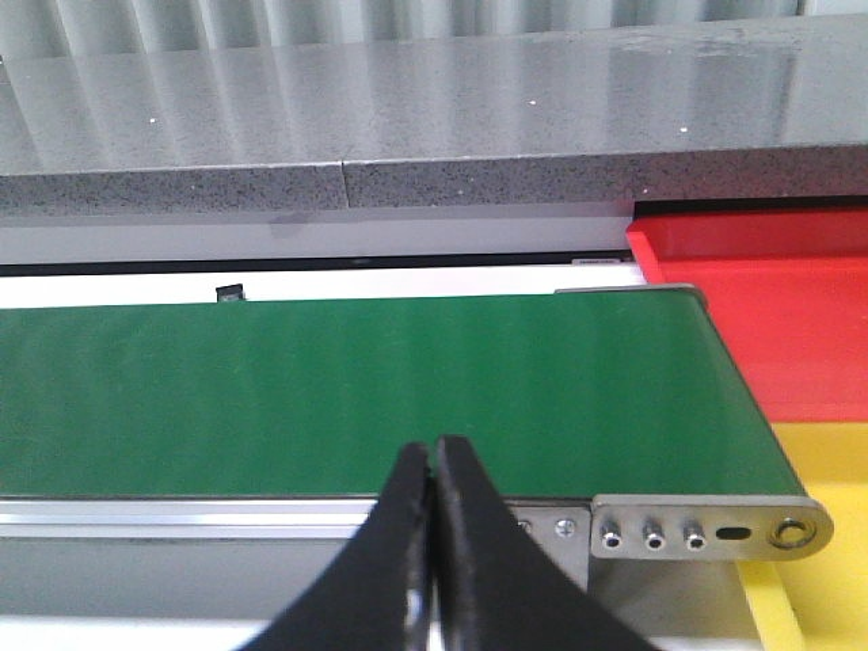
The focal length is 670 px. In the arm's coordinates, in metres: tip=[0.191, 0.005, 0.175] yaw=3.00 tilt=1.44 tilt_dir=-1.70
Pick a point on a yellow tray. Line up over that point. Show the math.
Yellow tray: at (827, 461)
Where the gripper would land: below the image
Gap right in the image ≈ 0.172 m
Gap up in the image ≈ 0.164 m
Image right, in the arm's axes = (cos(yaw), sin(yaw)) = (cos(3.00), sin(3.00)) = (-0.990, 0.141)
Image up, in the arm's axes = (-sin(yaw), cos(yaw)) = (-0.141, -0.990)
Move = gap right * image right + gap up * image up = 0.172 * (-0.990, 0.141) + 0.164 * (-0.141, -0.990) = (-0.193, -0.138) m
Goal = tip + move = (0.191, 0.005) + (-0.193, -0.138) = (-0.002, -0.133) m
Length of the move = sqrt((-0.193)^2 + (-0.138)^2) = 0.237 m
Lined up before moving (within 0.02 m)? 0.237 >= 0.02, so no
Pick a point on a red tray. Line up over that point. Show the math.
Red tray: at (799, 311)
Where the gripper would land: below the image
Gap right in the image ≈ 0.231 m
Gap up in the image ≈ 0.316 m
Image right, in the arm's axes = (cos(yaw), sin(yaw)) = (cos(3.00), sin(3.00)) = (-0.990, 0.141)
Image up, in the arm's axes = (-sin(yaw), cos(yaw)) = (-0.141, -0.990)
Move = gap right * image right + gap up * image up = 0.231 * (-0.990, 0.141) + 0.316 * (-0.141, -0.990) = (-0.273, -0.280) m
Goal = tip + move = (0.191, 0.005) + (-0.273, -0.280) = (-0.082, -0.275) m
Length of the move = sqrt((-0.273)^2 + (-0.280)^2) = 0.391 m
Lined up before moving (within 0.02 m)? 0.391 >= 0.02, so no
